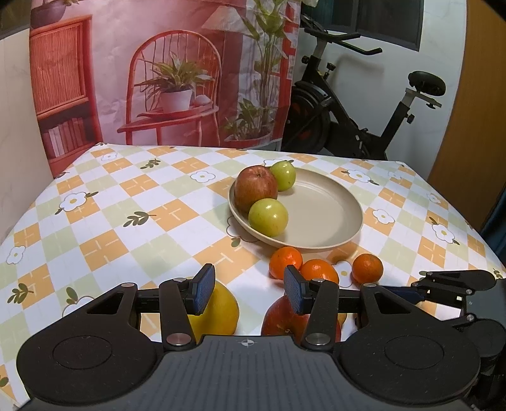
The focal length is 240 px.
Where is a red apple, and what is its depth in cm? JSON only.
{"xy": [255, 183], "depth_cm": 29.9}
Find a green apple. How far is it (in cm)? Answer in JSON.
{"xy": [268, 217], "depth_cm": 26.9}
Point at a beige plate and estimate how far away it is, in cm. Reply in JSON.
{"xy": [325, 216], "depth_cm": 33.8}
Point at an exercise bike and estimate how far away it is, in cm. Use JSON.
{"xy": [310, 130], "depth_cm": 134.9}
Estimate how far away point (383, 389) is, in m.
0.04
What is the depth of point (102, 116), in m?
0.64
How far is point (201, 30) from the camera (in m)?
0.70
